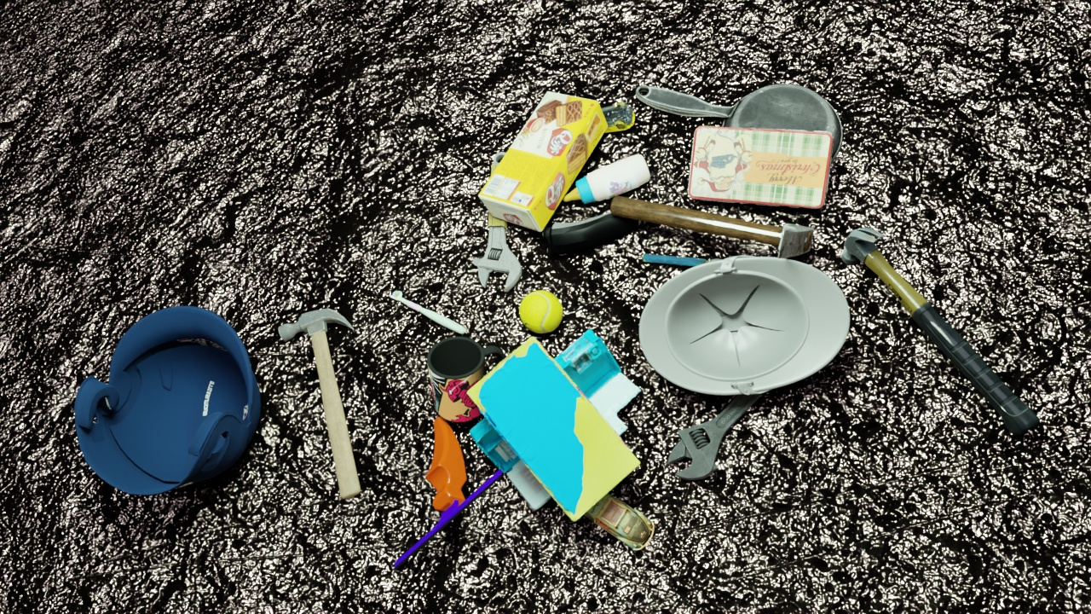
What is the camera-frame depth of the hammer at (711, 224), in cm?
112.2
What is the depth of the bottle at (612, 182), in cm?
127.7
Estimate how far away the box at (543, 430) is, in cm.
108.3
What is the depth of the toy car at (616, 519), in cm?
104.5
